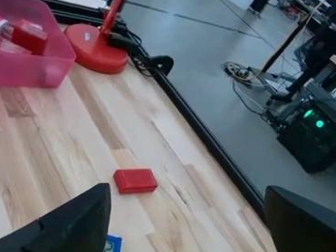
Q: How far is the pink tray at (57,63) in front of your fingers, counting only the gripper's forward direction?
A: 392 mm
Q: camera view, up or down, to get the fingers pointed at the pink tray at (57,63)
A: up
